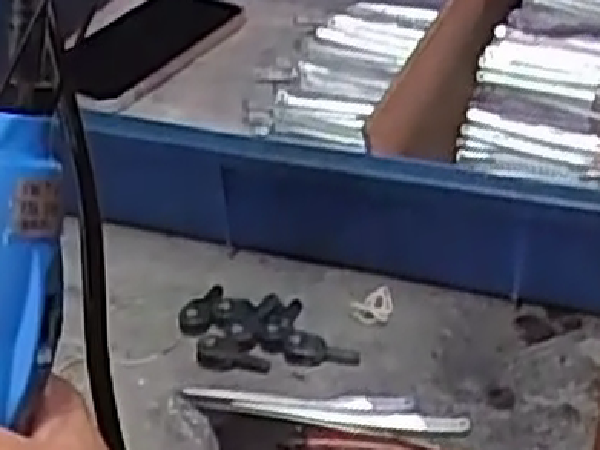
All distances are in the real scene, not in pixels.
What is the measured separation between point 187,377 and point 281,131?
0.566ft

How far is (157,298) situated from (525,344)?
178mm

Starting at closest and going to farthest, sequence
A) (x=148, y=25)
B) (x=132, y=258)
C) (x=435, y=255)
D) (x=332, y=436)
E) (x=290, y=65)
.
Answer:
1. (x=332, y=436)
2. (x=435, y=255)
3. (x=132, y=258)
4. (x=290, y=65)
5. (x=148, y=25)

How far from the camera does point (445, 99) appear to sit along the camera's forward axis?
604 mm

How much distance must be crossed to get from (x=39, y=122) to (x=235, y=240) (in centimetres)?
30.2

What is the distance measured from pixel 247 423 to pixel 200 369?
0.135ft

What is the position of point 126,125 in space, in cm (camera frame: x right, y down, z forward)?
(-8.3, -4.8, 55.5)

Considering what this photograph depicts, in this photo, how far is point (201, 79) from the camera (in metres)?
0.71

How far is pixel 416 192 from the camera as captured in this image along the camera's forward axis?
512mm

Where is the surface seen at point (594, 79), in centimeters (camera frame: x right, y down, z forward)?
(15.7, -7.8, 62.5)

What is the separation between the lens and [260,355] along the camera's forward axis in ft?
1.75

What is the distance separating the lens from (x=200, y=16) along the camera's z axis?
31.06 inches

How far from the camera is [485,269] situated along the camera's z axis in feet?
1.76

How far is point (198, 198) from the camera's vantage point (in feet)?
1.87

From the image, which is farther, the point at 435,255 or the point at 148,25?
the point at 148,25

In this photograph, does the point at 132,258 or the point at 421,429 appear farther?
the point at 132,258

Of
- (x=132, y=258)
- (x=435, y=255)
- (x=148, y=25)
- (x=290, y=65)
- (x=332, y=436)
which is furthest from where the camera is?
(x=148, y=25)

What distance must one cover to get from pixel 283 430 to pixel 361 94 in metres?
0.23

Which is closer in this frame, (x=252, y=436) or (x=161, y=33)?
(x=252, y=436)

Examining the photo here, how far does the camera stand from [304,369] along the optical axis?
1.728 feet

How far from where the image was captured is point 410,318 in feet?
1.79

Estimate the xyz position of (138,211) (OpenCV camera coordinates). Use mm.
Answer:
(-82, -7, 588)

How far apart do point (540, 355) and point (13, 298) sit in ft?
0.96
